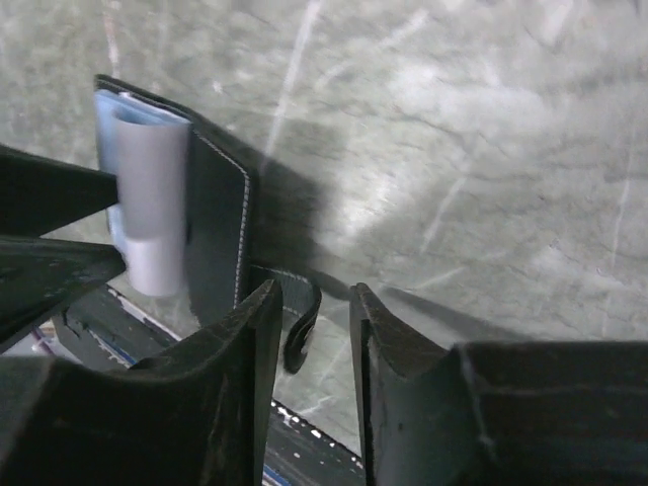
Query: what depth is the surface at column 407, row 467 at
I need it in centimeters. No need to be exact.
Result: Close to 6 centimeters.
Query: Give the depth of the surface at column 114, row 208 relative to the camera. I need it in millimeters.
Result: The camera is 232 millimeters from the surface at column 114, row 208.
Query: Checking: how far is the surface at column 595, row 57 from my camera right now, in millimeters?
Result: The depth is 96 millimeters.
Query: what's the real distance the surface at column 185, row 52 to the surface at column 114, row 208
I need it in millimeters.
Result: They're about 104 millimeters apart.
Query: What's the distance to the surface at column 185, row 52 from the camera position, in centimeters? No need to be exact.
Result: About 18 centimeters from the camera.
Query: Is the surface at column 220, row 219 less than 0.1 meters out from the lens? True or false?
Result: False.
